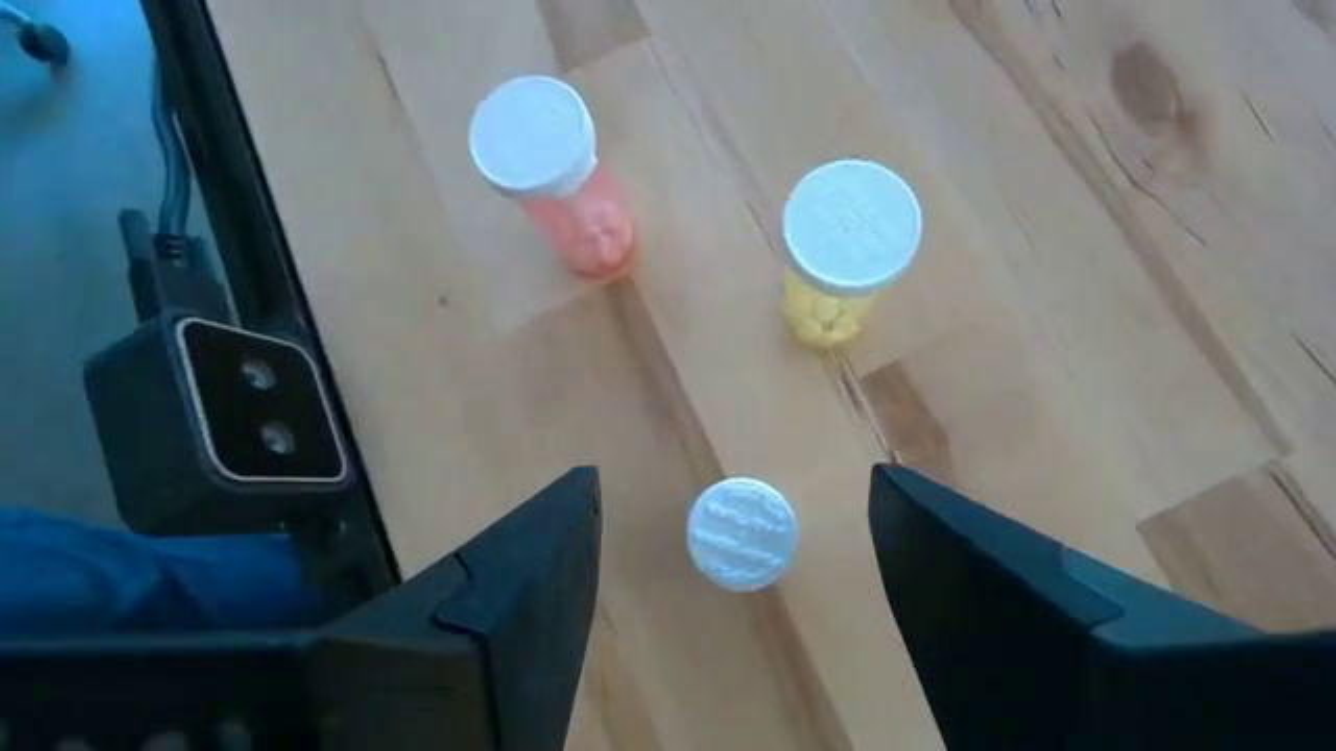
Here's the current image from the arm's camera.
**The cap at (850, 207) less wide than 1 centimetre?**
No

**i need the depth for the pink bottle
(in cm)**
Somewhere near 14 centimetres.

